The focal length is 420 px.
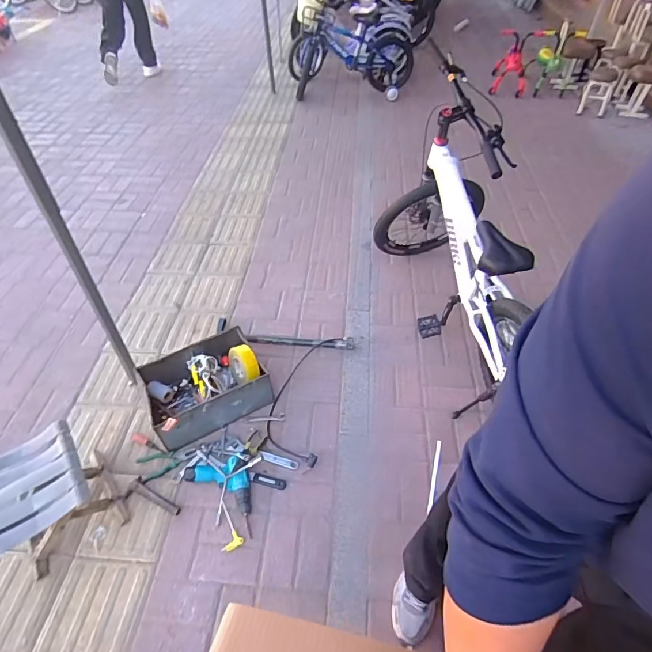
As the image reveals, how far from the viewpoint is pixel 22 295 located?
1.844m

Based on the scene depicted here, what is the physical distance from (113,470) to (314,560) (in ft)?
2.283

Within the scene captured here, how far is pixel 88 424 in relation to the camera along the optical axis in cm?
148.4

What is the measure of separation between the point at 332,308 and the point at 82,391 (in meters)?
1.050

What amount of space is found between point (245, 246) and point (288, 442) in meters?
1.134

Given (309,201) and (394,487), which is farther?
(309,201)

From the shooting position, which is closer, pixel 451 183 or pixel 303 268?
pixel 451 183

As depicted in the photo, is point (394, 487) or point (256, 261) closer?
point (394, 487)

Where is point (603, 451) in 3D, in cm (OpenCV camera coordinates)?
(15.4, 7.0, 23.3)

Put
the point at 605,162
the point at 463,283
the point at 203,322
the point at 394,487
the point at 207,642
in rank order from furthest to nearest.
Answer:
1. the point at 605,162
2. the point at 203,322
3. the point at 463,283
4. the point at 394,487
5. the point at 207,642

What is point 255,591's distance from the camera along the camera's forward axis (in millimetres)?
1144

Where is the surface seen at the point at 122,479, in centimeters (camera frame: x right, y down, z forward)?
(-64.4, 48.5, 132.4)

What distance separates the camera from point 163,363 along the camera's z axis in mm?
1475

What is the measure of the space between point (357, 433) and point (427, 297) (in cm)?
70.6

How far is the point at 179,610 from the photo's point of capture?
1122 mm

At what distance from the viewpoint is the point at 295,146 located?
259.3 cm

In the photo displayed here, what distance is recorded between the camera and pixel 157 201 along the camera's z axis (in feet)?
7.809

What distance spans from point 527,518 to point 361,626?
1.043m

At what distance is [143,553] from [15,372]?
929 mm

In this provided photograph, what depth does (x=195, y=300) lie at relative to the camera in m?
1.863

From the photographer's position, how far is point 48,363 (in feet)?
5.461

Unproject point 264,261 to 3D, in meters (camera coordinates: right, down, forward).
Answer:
(-0.308, -0.323, 2.106)

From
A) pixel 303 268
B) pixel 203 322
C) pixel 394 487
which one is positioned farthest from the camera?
pixel 303 268
